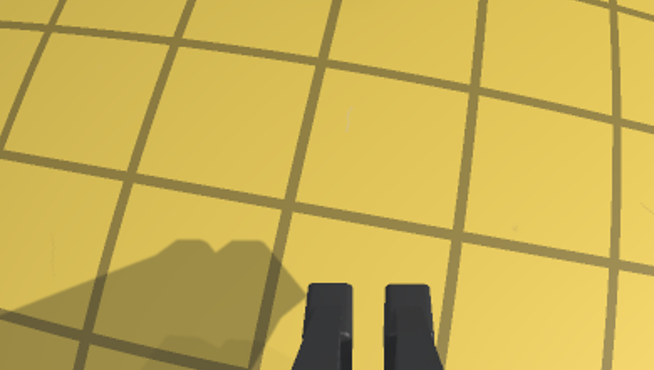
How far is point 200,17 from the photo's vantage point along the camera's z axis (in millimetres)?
232

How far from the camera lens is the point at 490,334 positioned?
0.189 meters

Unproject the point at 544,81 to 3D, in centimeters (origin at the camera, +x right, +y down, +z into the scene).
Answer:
(8.0, -3.9, 22.3)

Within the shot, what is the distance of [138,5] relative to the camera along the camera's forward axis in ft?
0.772

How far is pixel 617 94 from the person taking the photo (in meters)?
0.221

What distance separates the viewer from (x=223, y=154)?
8.31 inches

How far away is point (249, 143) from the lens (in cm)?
21.3

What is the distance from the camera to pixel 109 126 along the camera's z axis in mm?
216

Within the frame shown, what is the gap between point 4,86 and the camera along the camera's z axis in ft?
0.731

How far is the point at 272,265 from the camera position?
0.647 ft
